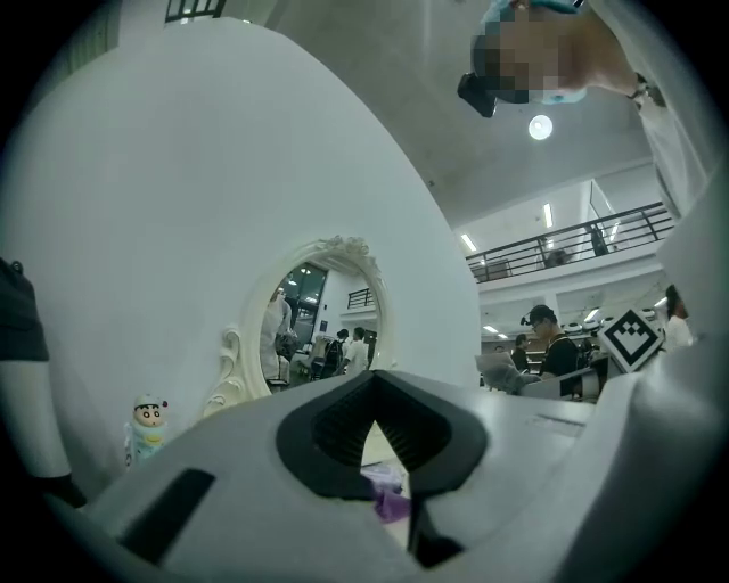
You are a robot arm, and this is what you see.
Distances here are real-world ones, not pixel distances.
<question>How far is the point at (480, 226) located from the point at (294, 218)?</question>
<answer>~525.6 centimeters.</answer>
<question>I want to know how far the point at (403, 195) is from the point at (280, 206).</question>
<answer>~86.6 centimeters.</answer>
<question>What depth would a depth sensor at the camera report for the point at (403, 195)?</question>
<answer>~107.6 centimeters.</answer>
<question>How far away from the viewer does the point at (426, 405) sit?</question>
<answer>~6.6 centimeters.</answer>
